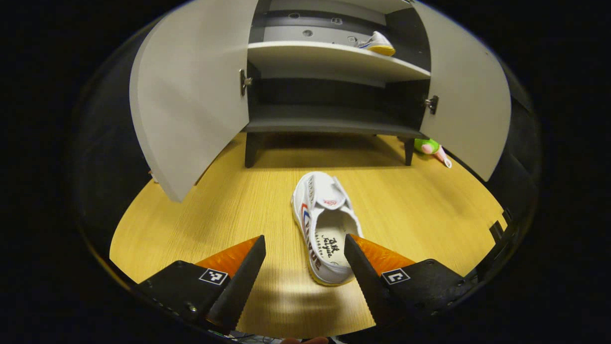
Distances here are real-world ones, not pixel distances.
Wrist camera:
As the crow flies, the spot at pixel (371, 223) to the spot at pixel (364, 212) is 1 inch.
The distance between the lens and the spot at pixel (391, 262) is 3 inches.
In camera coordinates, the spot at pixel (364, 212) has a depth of 10 inches.
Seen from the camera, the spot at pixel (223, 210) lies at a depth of 10 inches.
